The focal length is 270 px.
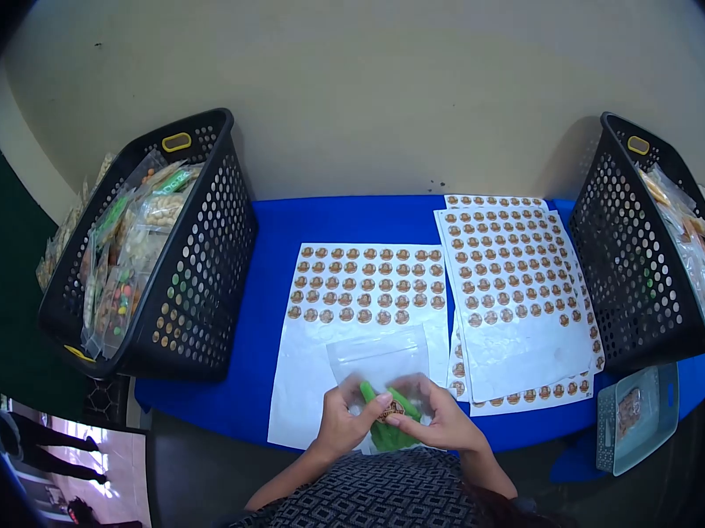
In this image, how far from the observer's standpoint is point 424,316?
54.1cm

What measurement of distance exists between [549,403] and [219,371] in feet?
2.27

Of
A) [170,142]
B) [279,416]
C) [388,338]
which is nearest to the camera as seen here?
[388,338]

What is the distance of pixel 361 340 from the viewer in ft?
0.84

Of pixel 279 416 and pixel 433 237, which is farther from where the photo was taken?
pixel 433 237

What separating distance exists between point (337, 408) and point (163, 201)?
45.9 cm

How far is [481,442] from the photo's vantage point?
229 millimetres

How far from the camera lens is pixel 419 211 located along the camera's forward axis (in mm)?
684

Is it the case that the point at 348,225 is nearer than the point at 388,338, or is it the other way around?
the point at 388,338

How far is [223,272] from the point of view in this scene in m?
0.48

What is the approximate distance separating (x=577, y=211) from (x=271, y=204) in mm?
860

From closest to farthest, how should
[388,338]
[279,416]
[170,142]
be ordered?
1. [388,338]
2. [279,416]
3. [170,142]

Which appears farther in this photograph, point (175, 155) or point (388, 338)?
point (175, 155)

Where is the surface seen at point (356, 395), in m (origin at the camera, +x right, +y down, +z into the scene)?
(0.003, 0.138, 0.261)

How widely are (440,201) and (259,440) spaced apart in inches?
28.56

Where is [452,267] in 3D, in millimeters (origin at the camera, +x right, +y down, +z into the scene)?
(225, 8, 584)

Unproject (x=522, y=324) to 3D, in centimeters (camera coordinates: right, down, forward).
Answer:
(36.4, 13.3, 49.1)

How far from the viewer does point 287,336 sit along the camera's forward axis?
55.6 centimetres

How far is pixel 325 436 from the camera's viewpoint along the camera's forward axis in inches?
9.86

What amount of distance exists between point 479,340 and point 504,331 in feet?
0.20

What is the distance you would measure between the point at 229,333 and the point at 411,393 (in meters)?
0.42

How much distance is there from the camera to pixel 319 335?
551 mm

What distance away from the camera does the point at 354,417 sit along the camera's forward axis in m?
0.25
